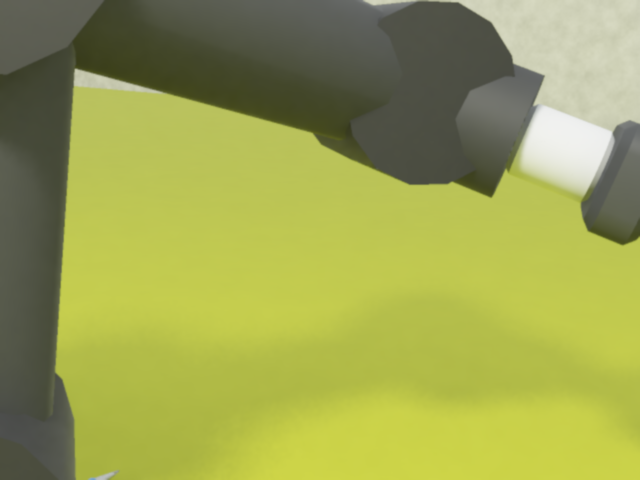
[request] Depth reading at pixel (47, 383) (centimetres)? Write numbers in words.
[reply] thirty-four centimetres
[request] What is the true 3D distance from pixel (495, 179) to pixel (393, 105) (centimetres)? Write numbers in words.
[reply] seven centimetres
[request] Is pixel (107, 401) or pixel (415, 129) the nearer one?
[reply] pixel (415, 129)
[request] Estimate, in the real 3D scene, the distance from pixel (71, 461) to pixel (47, 383). Use centimetres. Write numbers in words.
[reply] four centimetres
[request] What's the distance to pixel (71, 461) from the camera position (centimetres)? Write numbers in words.
[reply] thirty-five centimetres
[request] Need depth of pixel (313, 426) from the camera. Use centimetres. Write numbers in words.
[reply] sixty-five centimetres
